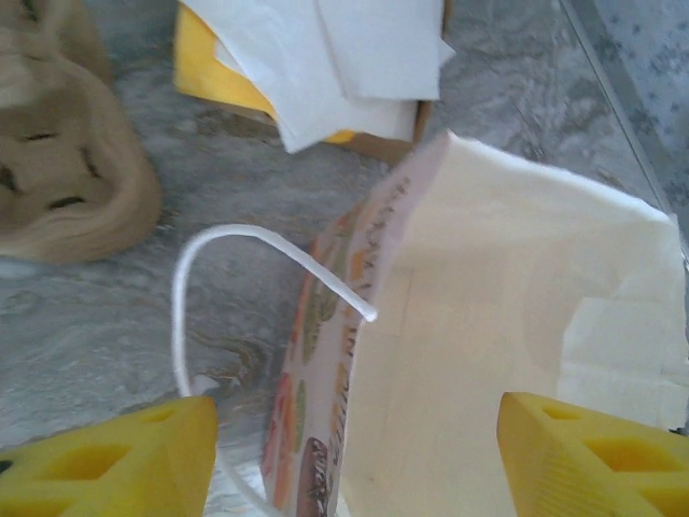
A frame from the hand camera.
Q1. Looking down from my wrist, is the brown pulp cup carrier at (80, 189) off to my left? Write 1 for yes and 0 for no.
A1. 1

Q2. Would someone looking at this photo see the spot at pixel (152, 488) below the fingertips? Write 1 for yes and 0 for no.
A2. 1.

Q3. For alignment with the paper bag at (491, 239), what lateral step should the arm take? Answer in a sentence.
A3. To line the gripper up with the paper bag at (491, 239), it needs to move 8.5 cm to the right.

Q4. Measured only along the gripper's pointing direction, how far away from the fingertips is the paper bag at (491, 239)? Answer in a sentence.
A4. Projected onto the approach axis, the distance from the fingertips to the paper bag at (491, 239) comes to 17.6 cm.

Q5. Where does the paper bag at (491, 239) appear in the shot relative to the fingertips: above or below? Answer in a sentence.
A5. In the shot, the paper bag at (491, 239) is above the fingertips.

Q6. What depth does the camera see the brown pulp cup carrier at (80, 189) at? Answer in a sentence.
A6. Measured from the camera, the brown pulp cup carrier at (80, 189) is 27.2 cm away.

